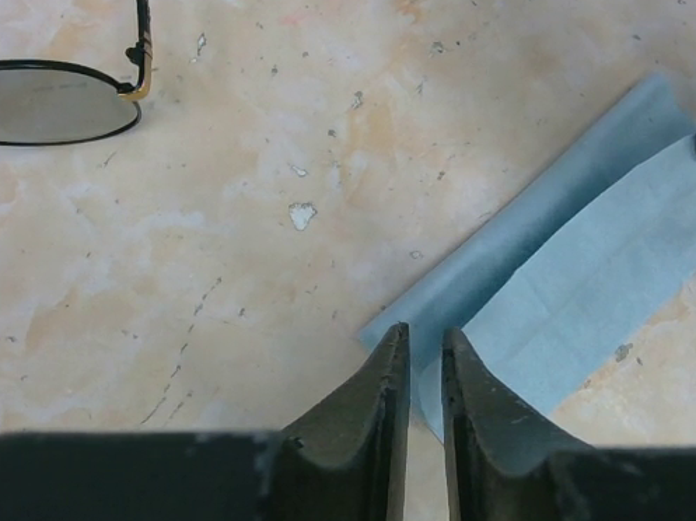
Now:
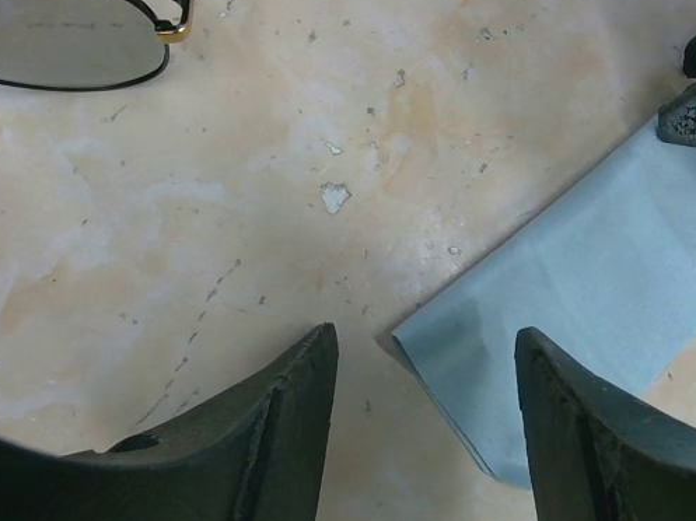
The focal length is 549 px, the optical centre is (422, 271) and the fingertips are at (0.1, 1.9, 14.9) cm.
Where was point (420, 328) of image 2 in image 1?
[383, 328]
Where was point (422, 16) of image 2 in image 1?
[376, 38]
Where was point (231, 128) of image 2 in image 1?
[207, 161]
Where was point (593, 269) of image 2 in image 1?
[548, 263]
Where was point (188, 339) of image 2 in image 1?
[180, 349]
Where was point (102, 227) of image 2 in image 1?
[103, 258]
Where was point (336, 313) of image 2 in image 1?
[308, 319]
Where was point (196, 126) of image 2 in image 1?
[177, 163]
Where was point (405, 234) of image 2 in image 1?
[368, 243]
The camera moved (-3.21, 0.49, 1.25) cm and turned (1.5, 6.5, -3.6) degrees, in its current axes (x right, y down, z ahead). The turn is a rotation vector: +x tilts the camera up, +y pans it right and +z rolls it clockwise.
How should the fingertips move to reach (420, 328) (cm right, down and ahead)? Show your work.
In image 1: (383, 328)
Lens distortion: small
With the camera's turn undone = (383, 328) rotated by (-1.5, -6.5, 3.6) degrees = (315, 339)
Shift in x = 315 - 420 = -105 px
Pixels from centre = 315 - 422 = -107 px
Depth = (focal length · move right - pixels from centre · move ahead) / shift = (549 · (-3.21) - (-107) · 1.25) / (-105) = (-1762.29 - (-133.75)) / (-105) = -1628.54 / (-105) = 15.5 cm
Right of the camera = (x - centre x) · depth / focal length = (420 - 422) · 15.5 / 549 = -0.1 cm
Down from the camera = (y - centre y) · depth / focal length = (328 - 271) · 15.5 / 549 = 1.6 cm
From the fingertips = (right, down, depth) - fingertips = (-0.1, 1.6, 15.5) - (0.1, 1.9, 14.9) = (-0.2, -0.3, 0.6) cm
Between the fingers? maybe
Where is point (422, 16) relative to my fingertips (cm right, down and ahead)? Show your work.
In image 1: (376, 38)
Lens distortion: small
With the camera's turn undone = (376, 38) rotated by (-1.5, -6.5, 3.6) degrees = (328, 47)
Shift in x = 328 - 422 = -94 px
Pixels from centre = 328 - 422 = -94 px
Depth = (focal length · move right - pixels from centre · move ahead) / shift = (549 · (-3.21) - (-94) · 1.25) / (-94) = (-1762.29 - (-117.5)) / (-94) = -1644.79 / (-94) = 17.5 cm
Right of the camera = (x - centre x) · depth / focal length = (422 - 422) · 17.5 / 549 = 0.0 cm
Down from the camera = (y - centre y) · depth / focal length = (16 - 271) · 17.5 / 549 = -8.1 cm
From the fingertips = (right, down, depth) - fingertips = (0.0, -8.1, 17.5) - (0.1, 1.9, 14.9) = (-0.1, -10.0, 2.6) cm
Between the fingers? no
